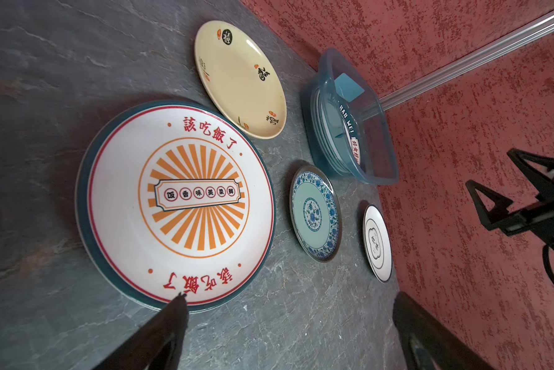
Relative to the blue-patterned plate seen at (315, 209), is the matching plate seen at (176, 199) on the left or the right in the image?
=> left
Answer farther or closer: relative to the camera, which way must the blue-patterned plate seen at (315, 209) move to reach the matching plate seen at (176, 199)?
=> closer
